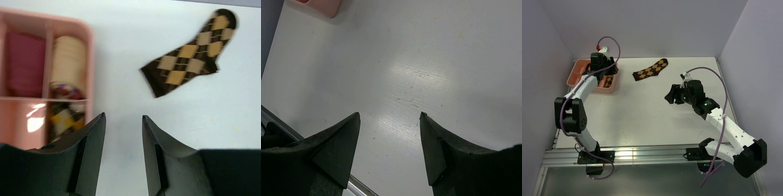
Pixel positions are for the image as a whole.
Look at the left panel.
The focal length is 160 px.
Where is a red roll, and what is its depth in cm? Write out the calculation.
Position in the image: (24, 57)
Opposite edges: (23, 96), (26, 33)
Size in pixels = √((26 − 23)² + (96 − 33)²) = 63 px
Physical size ≈ 9.2 cm
Distance from the camera = focal length × physical size / size in pixels = 160 × 9.2 / 63 = 23.4 cm
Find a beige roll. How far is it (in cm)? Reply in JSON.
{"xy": [69, 57], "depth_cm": 24.1}
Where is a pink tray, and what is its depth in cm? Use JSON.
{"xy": [90, 69], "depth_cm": 23.2}
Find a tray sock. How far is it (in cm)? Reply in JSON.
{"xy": [65, 118], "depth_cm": 22.9}
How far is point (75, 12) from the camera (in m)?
0.312
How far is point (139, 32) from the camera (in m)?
0.344
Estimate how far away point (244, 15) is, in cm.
43.2
